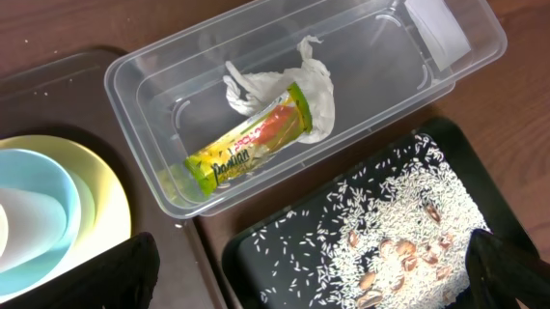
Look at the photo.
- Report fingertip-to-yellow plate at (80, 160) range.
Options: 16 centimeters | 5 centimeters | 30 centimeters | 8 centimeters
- 30 centimeters
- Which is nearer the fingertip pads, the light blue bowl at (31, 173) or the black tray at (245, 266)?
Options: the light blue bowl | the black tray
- the black tray
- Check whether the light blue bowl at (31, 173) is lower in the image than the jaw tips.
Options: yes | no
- no
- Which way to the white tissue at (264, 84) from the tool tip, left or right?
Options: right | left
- left
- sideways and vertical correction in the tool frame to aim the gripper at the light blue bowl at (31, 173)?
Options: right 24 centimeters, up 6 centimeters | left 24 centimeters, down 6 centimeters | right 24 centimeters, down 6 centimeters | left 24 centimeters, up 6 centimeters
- left 24 centimeters, down 6 centimeters
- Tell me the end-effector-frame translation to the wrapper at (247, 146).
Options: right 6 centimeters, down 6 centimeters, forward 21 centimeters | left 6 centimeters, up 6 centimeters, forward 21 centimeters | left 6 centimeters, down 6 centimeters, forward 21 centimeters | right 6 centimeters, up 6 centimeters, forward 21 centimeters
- left 6 centimeters, down 6 centimeters, forward 21 centimeters
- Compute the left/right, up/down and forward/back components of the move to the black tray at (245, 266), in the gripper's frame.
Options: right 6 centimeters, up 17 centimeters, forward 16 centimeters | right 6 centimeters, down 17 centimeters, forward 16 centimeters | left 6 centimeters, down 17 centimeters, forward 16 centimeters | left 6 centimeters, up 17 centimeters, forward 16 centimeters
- left 6 centimeters, down 17 centimeters, forward 16 centimeters
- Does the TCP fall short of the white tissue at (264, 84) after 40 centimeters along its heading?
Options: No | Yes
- No
